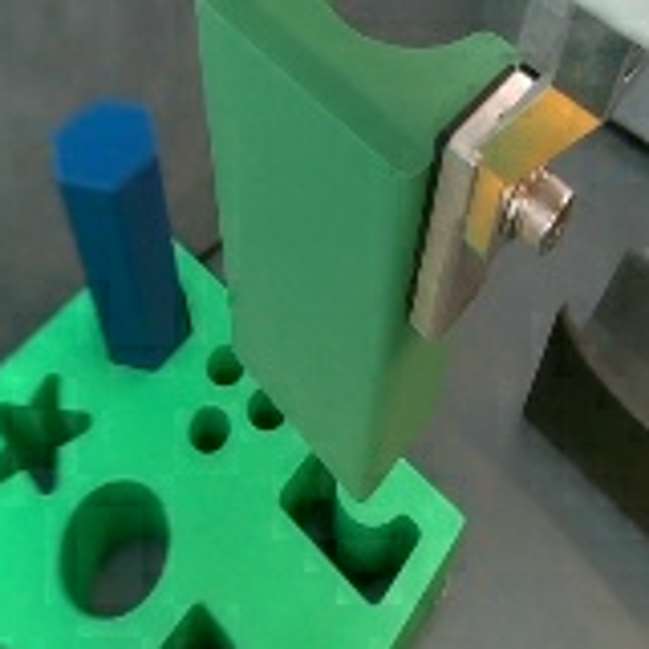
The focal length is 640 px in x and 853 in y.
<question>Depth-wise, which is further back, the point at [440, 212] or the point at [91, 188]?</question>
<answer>point at [91, 188]</answer>
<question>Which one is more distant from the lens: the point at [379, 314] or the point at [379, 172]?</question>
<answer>point at [379, 314]</answer>
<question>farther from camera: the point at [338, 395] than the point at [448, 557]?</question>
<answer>no</answer>
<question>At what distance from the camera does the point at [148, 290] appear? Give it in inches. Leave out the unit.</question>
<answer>12</answer>
